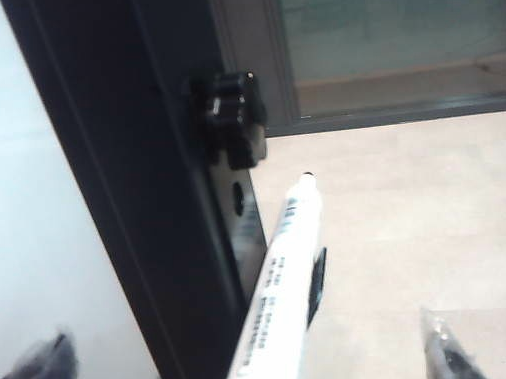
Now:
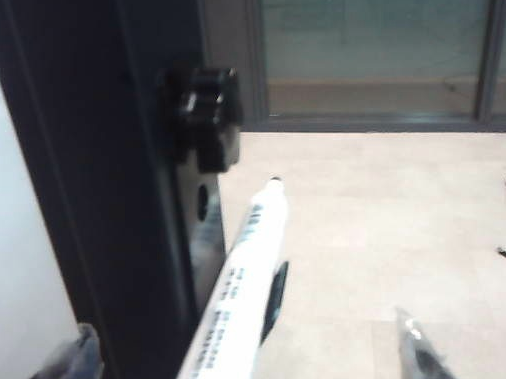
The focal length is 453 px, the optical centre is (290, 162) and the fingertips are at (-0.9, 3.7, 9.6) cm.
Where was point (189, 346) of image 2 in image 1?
[241, 331]
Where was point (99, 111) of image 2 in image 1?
[135, 123]
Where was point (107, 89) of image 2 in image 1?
[139, 102]
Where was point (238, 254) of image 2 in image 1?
[278, 245]
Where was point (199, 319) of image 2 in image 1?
[248, 307]
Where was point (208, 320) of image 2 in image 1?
[256, 306]
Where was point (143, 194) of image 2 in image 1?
[182, 195]
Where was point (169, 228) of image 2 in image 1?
[210, 224]
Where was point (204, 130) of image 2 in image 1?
[230, 130]
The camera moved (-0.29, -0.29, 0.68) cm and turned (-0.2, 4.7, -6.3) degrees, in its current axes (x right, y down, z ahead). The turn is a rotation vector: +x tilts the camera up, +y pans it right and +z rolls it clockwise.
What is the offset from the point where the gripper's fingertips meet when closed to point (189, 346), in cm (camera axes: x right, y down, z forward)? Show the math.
Same point in image 1: (241, 331)
Lens distortion: small
Without the rotation = (241, 331) rotated by (0.2, -4.7, 6.3) degrees = (185, 323)
Shift in y = 323 - 346 = -23 px
Pixels from centre = 323 - 162 = 161 px
Depth = (focal length * move down - pixels from centre * move ahead) / shift = (453 * (-0.29) - 161 * 0.68) / (-23) = (-131.37 - 109.48) / (-23) = -240.85 / (-23) = 10.5 cm
Right of the camera = (x - centre x) * depth / focal length = (189 - 290) * 10.5 / 453 = -2.3 cm
Down from the camera = (y - centre y) * depth / focal length = (346 - 162) * 10.5 / 453 = 4.3 cm
From the fingertips = (right, down, depth) - fingertips = (-2.3, 4.3, 10.5) - (-0.9, 3.7, 9.6) = (-1.4, 0.6, 0.9) cm
Would closing now pinch that exact spot? yes
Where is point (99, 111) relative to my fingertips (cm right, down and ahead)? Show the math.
Same point in image 1: (135, 123)
Lens distortion: small, but the parallax is too slight for a reliable depth
Estimated depth ≈ 8.2 cm
Right of the camera = (x - centre x) * depth / focal length = (99 - 290) * 8.2 / 453 = -3.5 cm
Down from the camera = (y - centre y) * depth / focal length = (111 - 162) * 8.2 / 453 = -0.9 cm
From the fingertips = (right, down, depth) - fingertips = (-3.5, -0.9, 8.2) - (-0.9, 3.7, 9.6) = (-2.6, -4.6, -1.4) cm
Would closing now pinch that exact spot? no
